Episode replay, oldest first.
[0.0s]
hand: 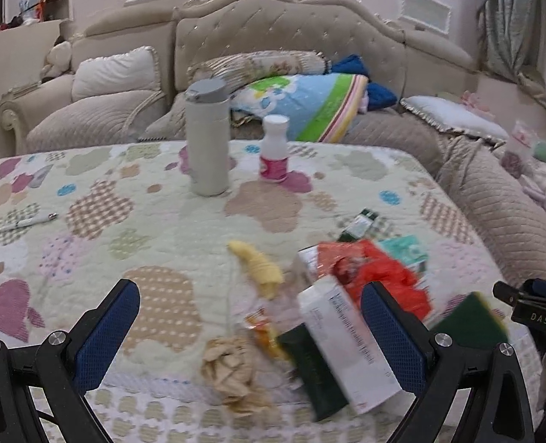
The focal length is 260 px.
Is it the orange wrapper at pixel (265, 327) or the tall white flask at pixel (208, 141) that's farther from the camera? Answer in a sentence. Between the orange wrapper at pixel (265, 327) and the tall white flask at pixel (208, 141), the object deeper in the scene is the tall white flask.
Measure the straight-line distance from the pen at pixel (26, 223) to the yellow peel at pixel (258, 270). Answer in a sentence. Measured point to point, the pen at pixel (26, 223) and the yellow peel at pixel (258, 270) are 40.1 cm apart.
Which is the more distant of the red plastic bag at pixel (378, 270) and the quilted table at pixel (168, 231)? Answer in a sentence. Of the red plastic bag at pixel (378, 270) and the quilted table at pixel (168, 231), the camera is farther from the quilted table.
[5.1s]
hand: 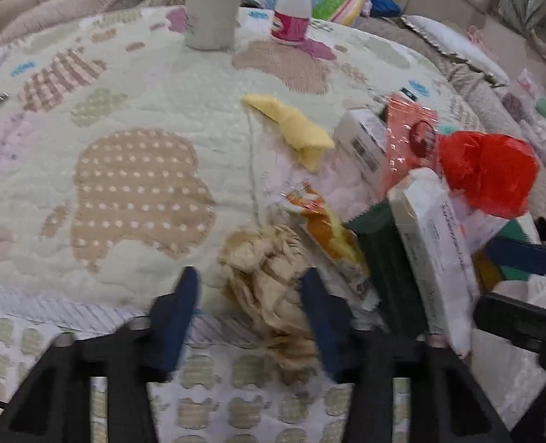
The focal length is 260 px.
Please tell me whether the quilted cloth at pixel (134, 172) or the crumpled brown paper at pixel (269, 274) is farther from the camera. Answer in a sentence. Of the quilted cloth at pixel (134, 172) and the crumpled brown paper at pixel (269, 274), the camera is farther from the quilted cloth.
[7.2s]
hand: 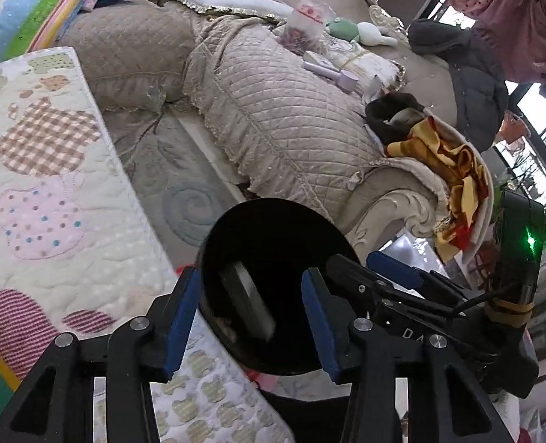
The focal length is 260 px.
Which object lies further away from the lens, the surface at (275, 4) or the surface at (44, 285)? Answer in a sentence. Of the surface at (275, 4) and the surface at (44, 285), the camera is farther from the surface at (275, 4).
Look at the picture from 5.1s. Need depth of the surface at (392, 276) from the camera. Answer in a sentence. The estimated depth of the surface at (392, 276) from the camera is 13.7 cm.
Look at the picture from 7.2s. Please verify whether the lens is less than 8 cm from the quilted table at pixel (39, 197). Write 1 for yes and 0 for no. 0
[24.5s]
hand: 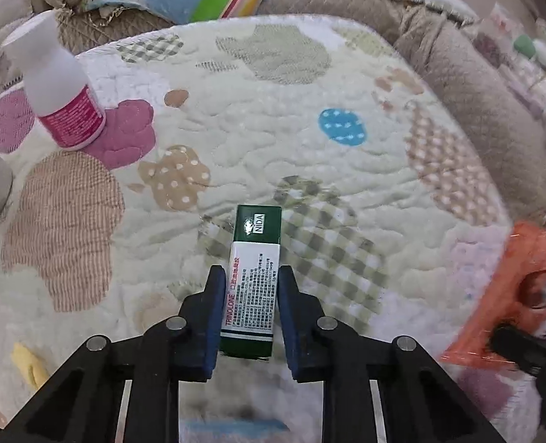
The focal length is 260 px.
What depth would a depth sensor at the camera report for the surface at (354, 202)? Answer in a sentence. From where the picture was taken, the surface at (354, 202) is about 17.2 cm away.
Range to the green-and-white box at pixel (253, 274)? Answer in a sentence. The green-and-white box at pixel (253, 274) lies at roughly 12.1 cm from the camera.
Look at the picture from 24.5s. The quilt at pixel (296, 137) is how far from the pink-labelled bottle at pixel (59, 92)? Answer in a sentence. Measured in 3D, the distance from the pink-labelled bottle at pixel (59, 92) to the quilt at pixel (296, 137) is 17.2 cm.
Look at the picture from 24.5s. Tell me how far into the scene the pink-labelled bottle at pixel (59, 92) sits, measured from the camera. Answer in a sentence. From the lens, the pink-labelled bottle at pixel (59, 92) is about 11.3 cm away.
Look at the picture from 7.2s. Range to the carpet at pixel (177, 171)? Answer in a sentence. In camera coordinates, the carpet at pixel (177, 171) has a depth of 86.9 cm.
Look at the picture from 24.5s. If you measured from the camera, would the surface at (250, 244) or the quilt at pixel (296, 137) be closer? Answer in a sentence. Checking the surface at (250, 244) against the quilt at pixel (296, 137), the one with less depth is the surface at (250, 244).
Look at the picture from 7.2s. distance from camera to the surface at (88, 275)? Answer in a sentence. Measured from the camera, the surface at (88, 275) is 16.3 cm away.
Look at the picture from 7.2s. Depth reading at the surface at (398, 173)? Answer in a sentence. The distance between the camera and the surface at (398, 173) comes out to 55.8 cm.
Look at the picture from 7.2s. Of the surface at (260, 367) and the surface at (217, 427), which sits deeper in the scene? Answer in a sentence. Of the two, the surface at (260, 367) and the surface at (217, 427), the farther is the surface at (260, 367).
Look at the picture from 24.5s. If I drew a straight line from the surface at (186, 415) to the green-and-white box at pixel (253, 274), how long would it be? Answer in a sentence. A straight line from the surface at (186, 415) to the green-and-white box at pixel (253, 274) would be 9.0 cm long.
